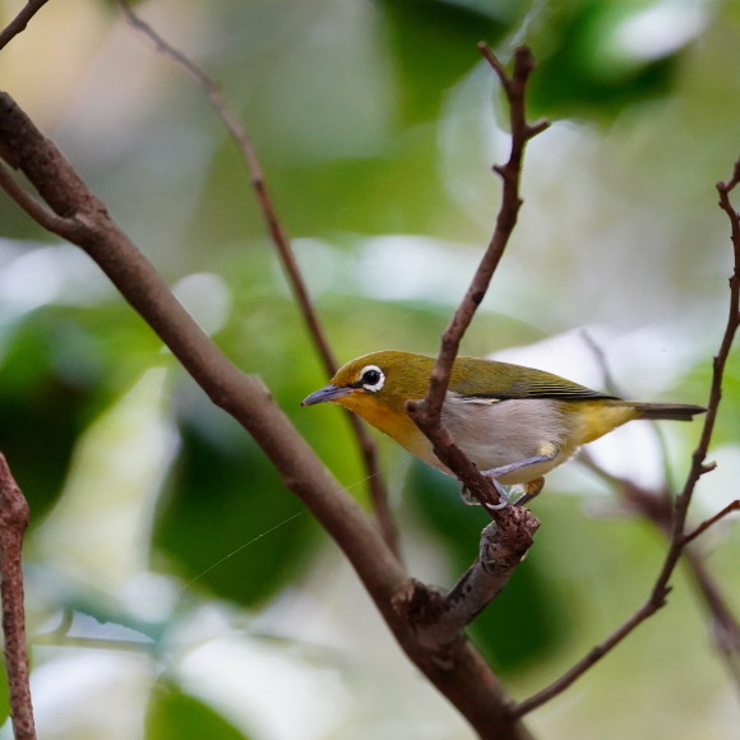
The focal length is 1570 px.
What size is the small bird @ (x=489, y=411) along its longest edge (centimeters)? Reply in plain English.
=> Physically, the small bird @ (x=489, y=411) is about 11.8 centimeters in length.
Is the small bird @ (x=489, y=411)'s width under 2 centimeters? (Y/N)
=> N
